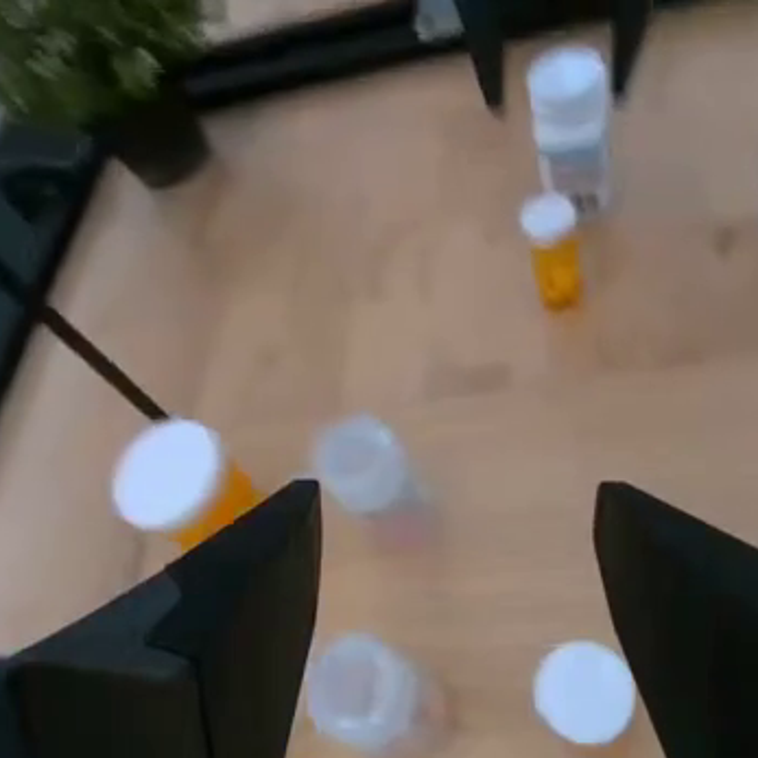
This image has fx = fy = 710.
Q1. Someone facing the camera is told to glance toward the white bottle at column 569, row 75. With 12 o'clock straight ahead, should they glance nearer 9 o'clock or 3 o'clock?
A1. 9 o'clock

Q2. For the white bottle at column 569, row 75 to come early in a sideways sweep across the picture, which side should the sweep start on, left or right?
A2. right

